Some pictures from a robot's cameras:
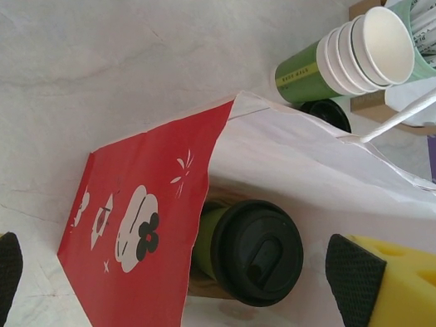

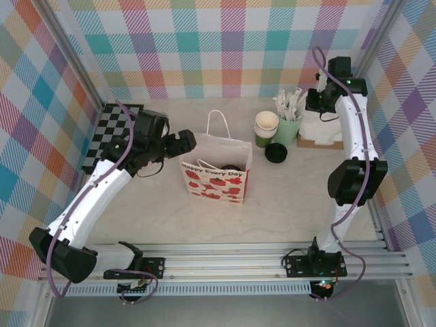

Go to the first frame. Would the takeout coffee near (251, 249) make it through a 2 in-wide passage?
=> No.
